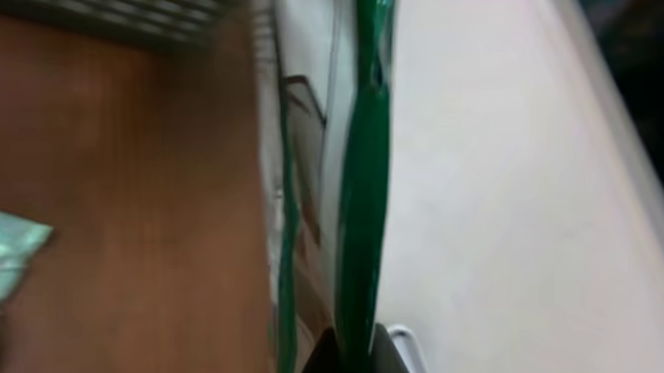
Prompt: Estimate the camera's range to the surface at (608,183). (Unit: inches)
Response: About 16.6 inches from the camera.

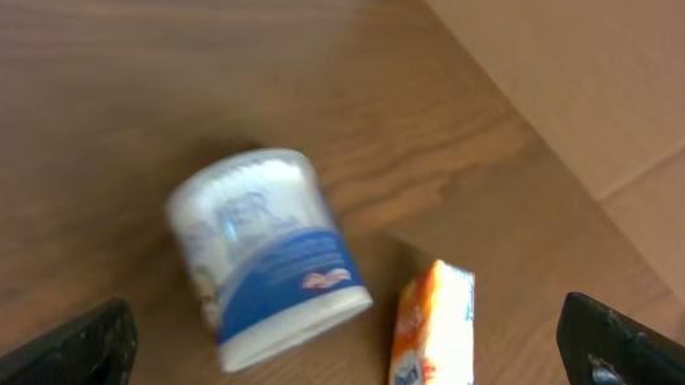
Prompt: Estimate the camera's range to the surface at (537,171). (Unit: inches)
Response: About 16.4 inches from the camera.

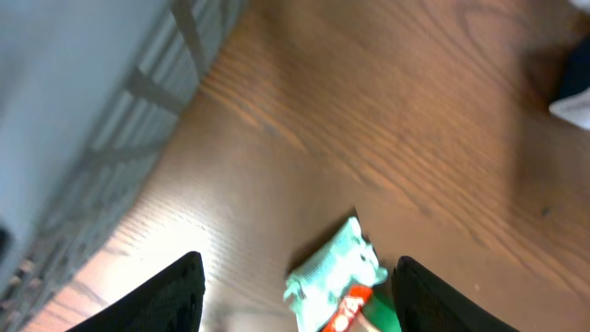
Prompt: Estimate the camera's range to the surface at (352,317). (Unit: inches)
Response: About 13.1 inches from the camera.

